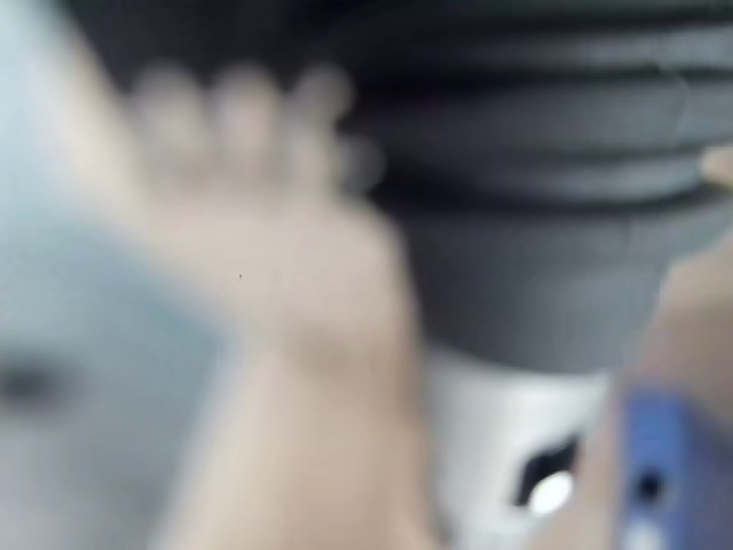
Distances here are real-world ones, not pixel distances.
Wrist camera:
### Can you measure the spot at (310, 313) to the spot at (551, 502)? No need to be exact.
146 mm

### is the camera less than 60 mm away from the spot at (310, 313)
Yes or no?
no

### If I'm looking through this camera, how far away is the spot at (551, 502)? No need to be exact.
164 mm

